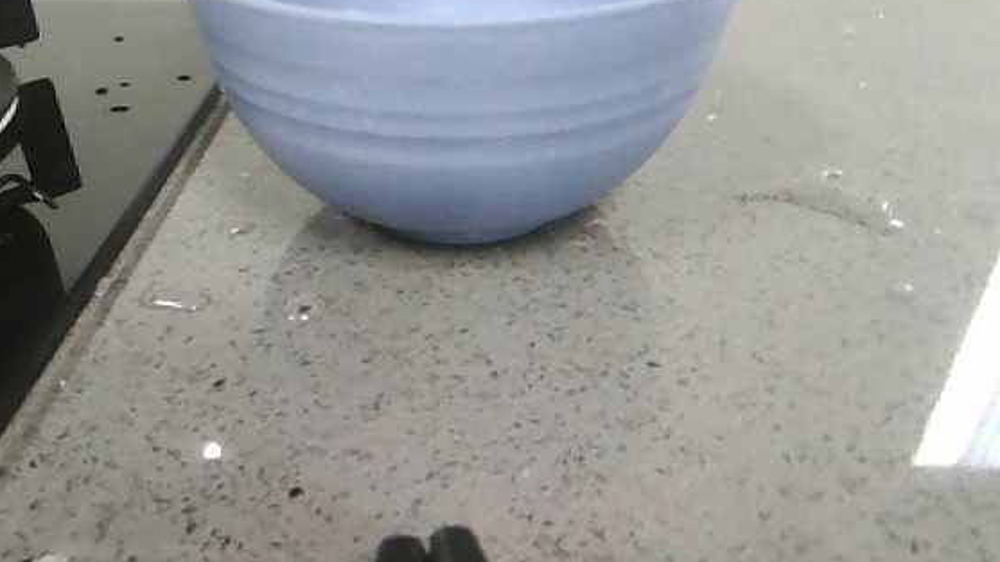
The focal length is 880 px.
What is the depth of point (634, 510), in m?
0.173
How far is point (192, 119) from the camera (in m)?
0.319
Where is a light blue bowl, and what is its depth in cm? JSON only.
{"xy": [458, 94], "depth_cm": 19.0}
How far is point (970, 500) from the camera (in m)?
0.175
